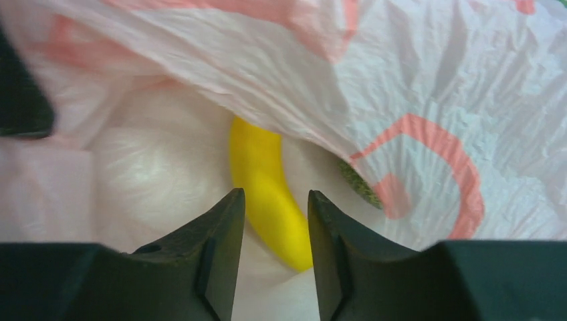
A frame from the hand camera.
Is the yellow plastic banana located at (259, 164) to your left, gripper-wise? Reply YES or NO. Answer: YES.
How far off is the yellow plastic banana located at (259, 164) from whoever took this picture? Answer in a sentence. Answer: The z-distance from the camera to the yellow plastic banana located at (259, 164) is 21 centimeters.
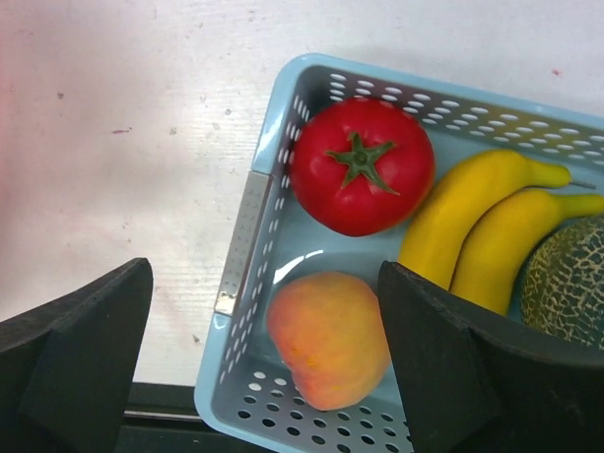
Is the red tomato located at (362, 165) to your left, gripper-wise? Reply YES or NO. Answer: NO.
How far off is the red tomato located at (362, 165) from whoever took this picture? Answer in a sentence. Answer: The z-distance from the camera to the red tomato located at (362, 165) is 23 centimeters.
